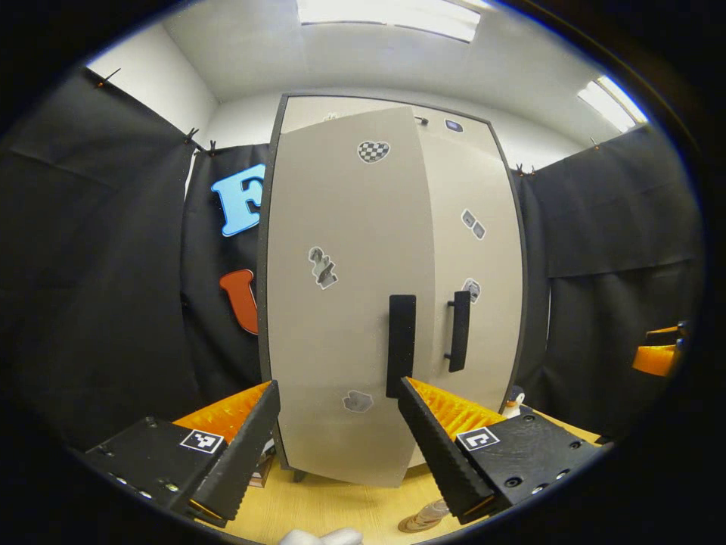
### Judging by depth only, is the point at column 391, row 235 nearer to the viewer than the point at column 317, row 163?
yes

### please estimate depth for the point at column 405, row 161
Report lengths in centimeters.
26.2

### What's the camera depth reading for the point at column 369, row 283, in centimeters?
28.2

### Tell me how far into the scene the point at column 528, row 212 sits, measured from the camera. Report lengths in centimeters.
110.7

### How long would a straight line from the point at column 405, row 161 to the point at column 391, row 235 be, in centimeters?
10.4

### What is the distance between the point at column 302, row 207 and the point at column 369, row 283, measured point to point, in centimeters?
15.5

### How long would a straight line from the point at column 528, row 212 to the point at column 380, row 136 be, in centimeters?
125.4

### How much deeper does the point at column 302, row 207 sit in the image than the point at column 380, row 136, in centimeters?
5.2

